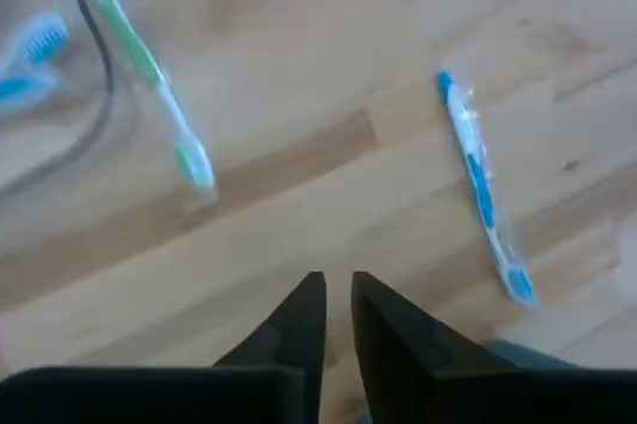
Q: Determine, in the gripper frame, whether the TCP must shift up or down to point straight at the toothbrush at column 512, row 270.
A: Down.
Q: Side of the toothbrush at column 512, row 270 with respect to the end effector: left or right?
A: Right.
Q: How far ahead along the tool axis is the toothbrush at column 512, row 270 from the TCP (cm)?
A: Approx. 16.8 cm.
